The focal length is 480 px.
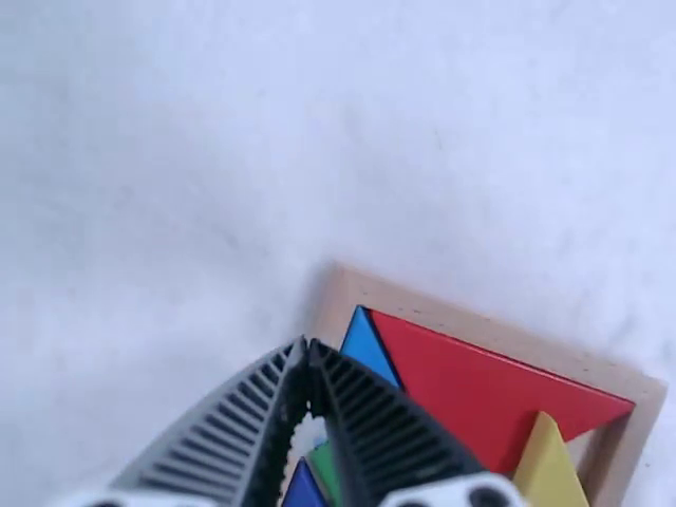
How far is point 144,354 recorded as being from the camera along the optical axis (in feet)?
0.493

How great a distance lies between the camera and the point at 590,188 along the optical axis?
0.509 ft

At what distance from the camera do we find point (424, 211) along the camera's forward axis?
0.152 m

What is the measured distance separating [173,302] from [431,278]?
8.2 centimetres

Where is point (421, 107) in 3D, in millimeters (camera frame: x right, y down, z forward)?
(26, -45, 147)

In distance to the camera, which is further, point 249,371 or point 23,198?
point 23,198

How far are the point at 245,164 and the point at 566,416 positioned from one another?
0.431 feet

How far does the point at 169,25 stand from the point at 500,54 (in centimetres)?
9.9

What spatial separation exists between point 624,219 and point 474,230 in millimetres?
50

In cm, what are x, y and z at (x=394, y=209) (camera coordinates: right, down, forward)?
(1.8, -1.4, 15.1)

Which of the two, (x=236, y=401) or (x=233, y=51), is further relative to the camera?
(x=233, y=51)

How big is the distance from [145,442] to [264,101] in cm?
11.4

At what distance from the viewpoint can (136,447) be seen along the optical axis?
15.4 centimetres

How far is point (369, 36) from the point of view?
5.63 inches

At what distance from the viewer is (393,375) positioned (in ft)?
0.491

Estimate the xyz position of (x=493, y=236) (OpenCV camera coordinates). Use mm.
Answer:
(50, -6, 155)

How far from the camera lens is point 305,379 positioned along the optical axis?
0.117 meters

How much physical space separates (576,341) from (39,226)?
0.174 m

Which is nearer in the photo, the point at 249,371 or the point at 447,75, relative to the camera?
the point at 249,371

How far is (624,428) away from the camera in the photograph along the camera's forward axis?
0.525 feet

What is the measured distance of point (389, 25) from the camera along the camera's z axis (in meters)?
0.143
